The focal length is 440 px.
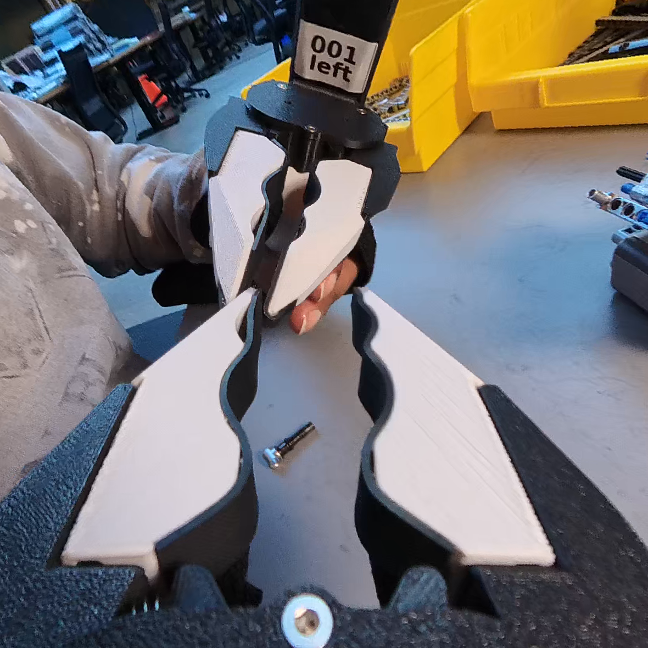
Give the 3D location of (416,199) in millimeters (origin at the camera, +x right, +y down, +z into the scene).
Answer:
(78, -107, 389)

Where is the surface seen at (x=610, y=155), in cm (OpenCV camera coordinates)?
(20.8, -12.3, 33.7)

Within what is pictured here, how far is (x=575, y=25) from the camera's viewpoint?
48.1 cm

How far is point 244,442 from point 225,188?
122mm

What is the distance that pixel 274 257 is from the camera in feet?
0.804

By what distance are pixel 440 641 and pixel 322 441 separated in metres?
0.183

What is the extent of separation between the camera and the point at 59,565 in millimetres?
59

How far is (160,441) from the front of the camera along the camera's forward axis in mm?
79

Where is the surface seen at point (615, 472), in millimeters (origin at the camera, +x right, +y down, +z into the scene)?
(112, 58, 174)

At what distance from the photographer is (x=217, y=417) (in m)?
0.085

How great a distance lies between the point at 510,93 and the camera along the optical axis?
1.259 ft

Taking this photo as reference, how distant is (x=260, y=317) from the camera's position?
13.2cm

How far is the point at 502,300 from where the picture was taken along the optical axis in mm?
264

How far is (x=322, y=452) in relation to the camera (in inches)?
8.90

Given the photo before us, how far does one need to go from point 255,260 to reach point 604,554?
12.7 centimetres

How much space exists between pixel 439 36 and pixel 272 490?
0.372 m
